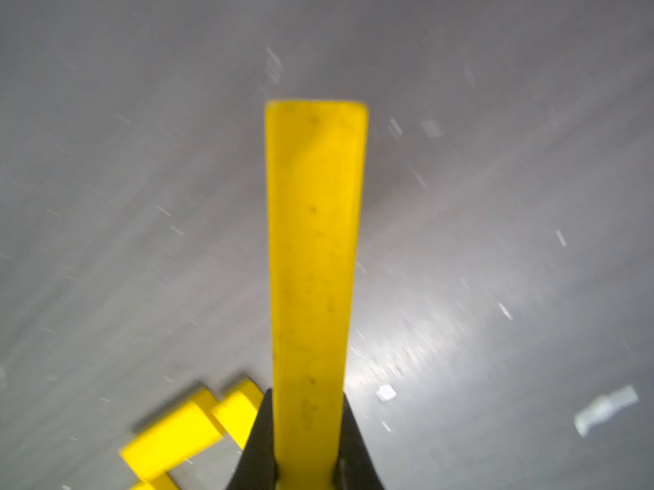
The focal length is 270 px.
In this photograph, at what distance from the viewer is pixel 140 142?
164mm

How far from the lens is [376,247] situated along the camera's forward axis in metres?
0.152

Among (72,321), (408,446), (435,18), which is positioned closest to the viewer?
(435,18)

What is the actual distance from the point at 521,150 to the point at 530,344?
0.093 m

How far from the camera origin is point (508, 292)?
14.4 centimetres

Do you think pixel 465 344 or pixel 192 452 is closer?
pixel 465 344

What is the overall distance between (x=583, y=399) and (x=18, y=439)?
455 mm

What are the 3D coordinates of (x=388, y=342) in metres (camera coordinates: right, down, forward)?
(0.036, 0.053, 0.162)

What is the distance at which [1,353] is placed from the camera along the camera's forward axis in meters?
0.229

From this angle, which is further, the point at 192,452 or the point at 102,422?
the point at 102,422

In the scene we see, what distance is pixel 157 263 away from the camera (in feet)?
0.590

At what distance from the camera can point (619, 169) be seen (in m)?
0.126

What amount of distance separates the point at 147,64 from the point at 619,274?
0.871 ft

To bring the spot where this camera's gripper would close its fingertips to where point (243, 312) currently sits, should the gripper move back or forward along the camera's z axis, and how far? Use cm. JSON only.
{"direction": "forward", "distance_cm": 8.1}

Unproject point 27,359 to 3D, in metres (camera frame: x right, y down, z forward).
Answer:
(-0.257, 0.092, 0.225)

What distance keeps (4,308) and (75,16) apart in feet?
0.721

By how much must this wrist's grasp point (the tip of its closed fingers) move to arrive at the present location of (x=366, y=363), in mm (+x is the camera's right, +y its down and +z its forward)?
(26, 16, 73)

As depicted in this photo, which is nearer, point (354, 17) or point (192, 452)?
point (354, 17)

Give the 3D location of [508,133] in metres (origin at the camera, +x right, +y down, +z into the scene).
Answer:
(0.083, -0.048, 0.130)

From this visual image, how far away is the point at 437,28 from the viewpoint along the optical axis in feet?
0.416

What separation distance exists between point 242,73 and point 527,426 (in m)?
0.240

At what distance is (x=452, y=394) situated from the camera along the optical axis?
0.530 feet

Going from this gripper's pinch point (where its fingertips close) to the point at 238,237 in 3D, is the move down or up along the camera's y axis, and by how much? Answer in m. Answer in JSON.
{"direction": "up", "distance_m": 0.055}

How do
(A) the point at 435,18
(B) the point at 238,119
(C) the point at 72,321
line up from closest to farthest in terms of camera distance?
(A) the point at 435,18
(B) the point at 238,119
(C) the point at 72,321

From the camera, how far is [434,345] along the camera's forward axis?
15.7 cm

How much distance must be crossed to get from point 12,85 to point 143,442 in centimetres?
24.7

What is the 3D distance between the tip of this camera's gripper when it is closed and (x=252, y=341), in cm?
9.7
